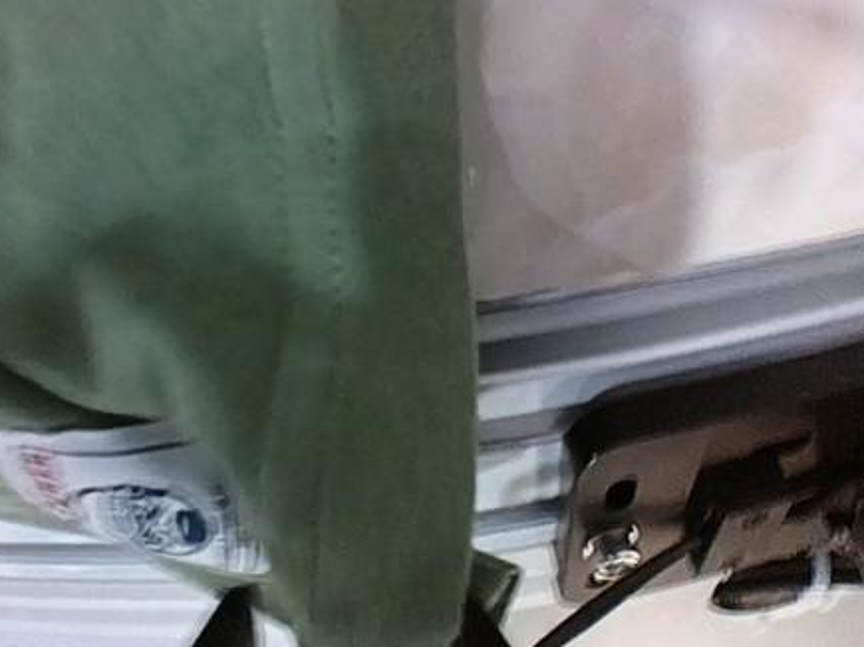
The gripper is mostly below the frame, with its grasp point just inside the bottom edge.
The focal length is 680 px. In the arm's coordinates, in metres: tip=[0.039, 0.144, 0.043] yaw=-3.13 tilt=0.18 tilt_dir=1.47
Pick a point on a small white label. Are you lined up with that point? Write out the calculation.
Small white label: at (134, 487)
Where the gripper would land: (347, 443)
Gap right in the image: about -0.033 m
Gap up in the image: about 0.010 m, after correcting for the viewing angle (in raw pixels, the point is below the landing spot)
Image right, in the arm's axes = (cos(yaw), sin(yaw)) = (cos(-3.13), sin(-3.13)) = (-1.000, -0.012)
Image up, in the arm's axes = (-sin(yaw), cos(yaw)) = (0.012, -1.000)
Move = gap right * image right + gap up * image up = -0.033 * (-1.000, -0.012) + 0.010 * (0.012, -1.000) = (0.033, -0.010) m
Target = tip + move = (0.039, 0.144) + (0.033, -0.010) = (0.072, 0.134) m
Length of the move = sqrt(0.033^2 + (-0.010)^2) = 0.034 m
Lined up (within 0.02 m)? 0.034 >= 0.02, so no
